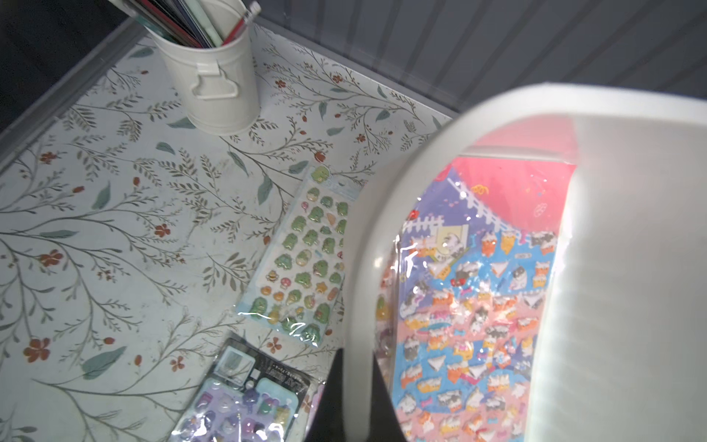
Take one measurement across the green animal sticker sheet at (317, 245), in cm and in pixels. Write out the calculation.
Physical span ≈ 19.6 cm
Edge pixels: (275, 330), (350, 180)
Span in pixels = √((350 − 275)² + (330 − 180)²) = 168 px
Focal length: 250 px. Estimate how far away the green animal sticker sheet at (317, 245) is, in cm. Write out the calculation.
Distance from the camera = focal length × physical span ÷ span in pixels = 250 × 19.6 ÷ 168 = 29.2 cm
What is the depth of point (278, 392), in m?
0.243
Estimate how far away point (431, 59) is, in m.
0.416
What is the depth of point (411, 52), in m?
0.415
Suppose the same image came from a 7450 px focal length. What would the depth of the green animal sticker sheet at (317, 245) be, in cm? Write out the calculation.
Distance from the camera = focal length × physical span ÷ span in pixels = 7450 × 19.6 ÷ 168 = 869.2 cm
